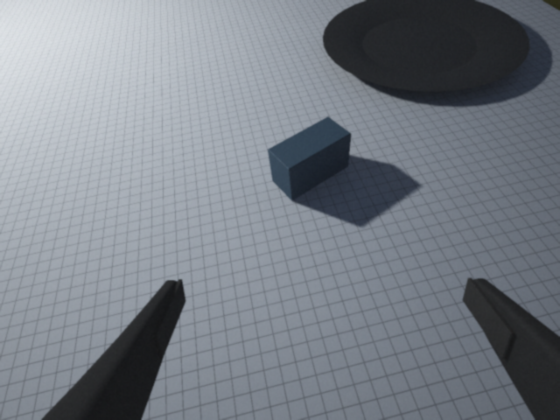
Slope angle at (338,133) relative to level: 0°
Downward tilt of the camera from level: 52°
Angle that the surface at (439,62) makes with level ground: 0°
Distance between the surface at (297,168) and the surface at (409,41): 255 mm
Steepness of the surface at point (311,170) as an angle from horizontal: 90°
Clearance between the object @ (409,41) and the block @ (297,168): 89 mm
